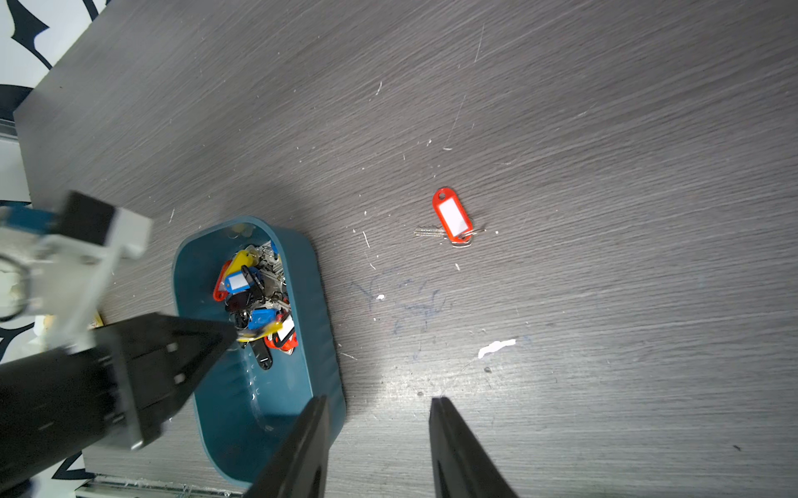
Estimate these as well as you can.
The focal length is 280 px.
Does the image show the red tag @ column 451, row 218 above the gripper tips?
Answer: yes
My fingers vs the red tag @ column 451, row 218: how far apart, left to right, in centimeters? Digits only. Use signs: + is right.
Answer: +5.4
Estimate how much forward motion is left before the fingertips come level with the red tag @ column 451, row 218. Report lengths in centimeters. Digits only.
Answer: 16.9
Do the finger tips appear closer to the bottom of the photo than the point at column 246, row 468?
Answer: no
